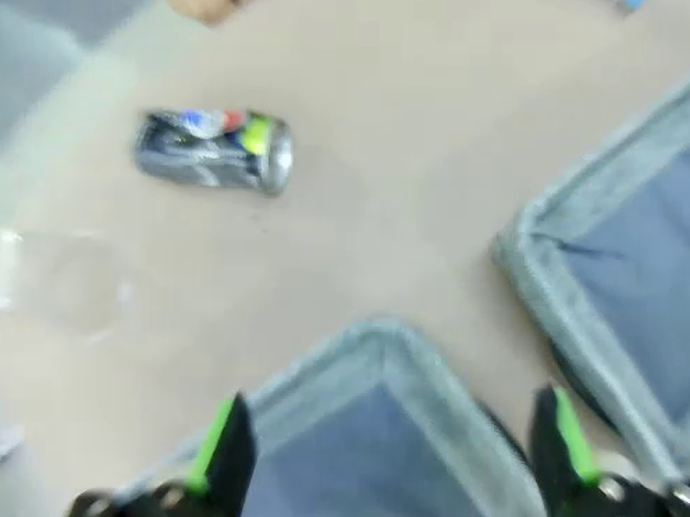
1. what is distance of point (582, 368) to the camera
0.259 m.
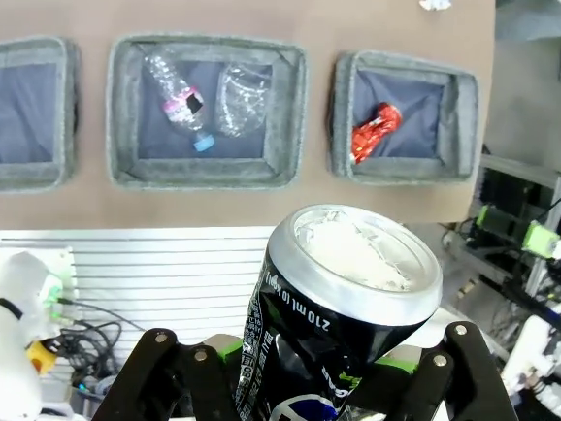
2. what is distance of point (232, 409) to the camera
0.076 m.
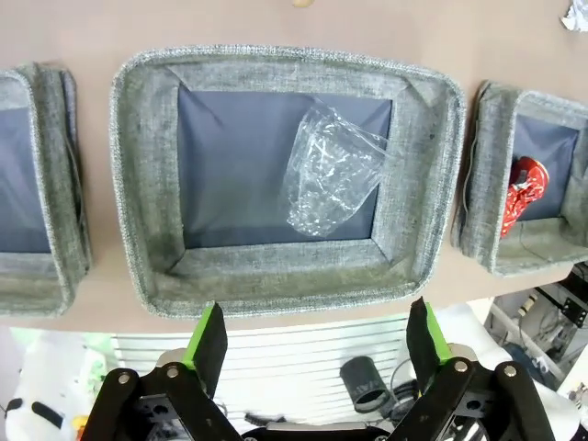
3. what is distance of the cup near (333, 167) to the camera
0.328 m.
